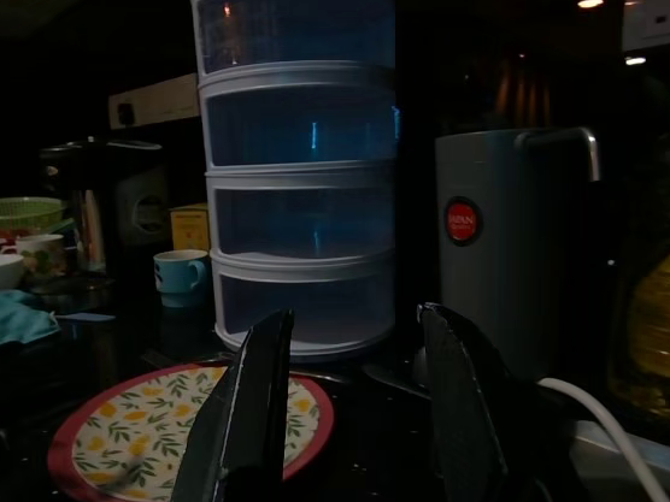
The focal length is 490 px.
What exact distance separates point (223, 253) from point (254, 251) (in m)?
0.04

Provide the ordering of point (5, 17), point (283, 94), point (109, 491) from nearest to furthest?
1. point (109, 491)
2. point (283, 94)
3. point (5, 17)

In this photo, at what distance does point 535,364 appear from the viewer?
1.526 ft

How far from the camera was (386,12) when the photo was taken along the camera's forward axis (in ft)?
1.80

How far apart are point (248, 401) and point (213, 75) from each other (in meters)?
0.49

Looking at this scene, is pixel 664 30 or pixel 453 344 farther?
pixel 664 30

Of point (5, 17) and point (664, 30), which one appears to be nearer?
point (664, 30)

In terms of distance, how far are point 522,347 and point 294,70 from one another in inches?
13.43

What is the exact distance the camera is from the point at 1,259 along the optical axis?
0.83m

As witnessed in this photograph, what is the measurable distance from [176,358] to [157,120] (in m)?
0.56

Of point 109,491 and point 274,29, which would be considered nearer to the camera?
point 109,491

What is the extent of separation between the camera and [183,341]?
606 millimetres

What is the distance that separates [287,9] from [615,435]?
1.621ft

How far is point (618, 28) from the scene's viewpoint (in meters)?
0.45

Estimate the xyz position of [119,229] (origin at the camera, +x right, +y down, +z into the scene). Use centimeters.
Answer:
(-35.0, -3.7, 78.2)

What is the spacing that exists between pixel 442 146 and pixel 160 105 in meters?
0.66

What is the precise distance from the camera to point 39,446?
38.4 cm

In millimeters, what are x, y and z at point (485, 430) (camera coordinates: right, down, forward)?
(22, 27, 74)

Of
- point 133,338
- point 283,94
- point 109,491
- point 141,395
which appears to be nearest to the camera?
point 109,491

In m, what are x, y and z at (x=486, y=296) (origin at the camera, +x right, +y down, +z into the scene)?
(0.140, 0.042, 0.459)

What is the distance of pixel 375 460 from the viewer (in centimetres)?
36.8

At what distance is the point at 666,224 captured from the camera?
0.41 meters

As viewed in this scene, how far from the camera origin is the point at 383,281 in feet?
1.99
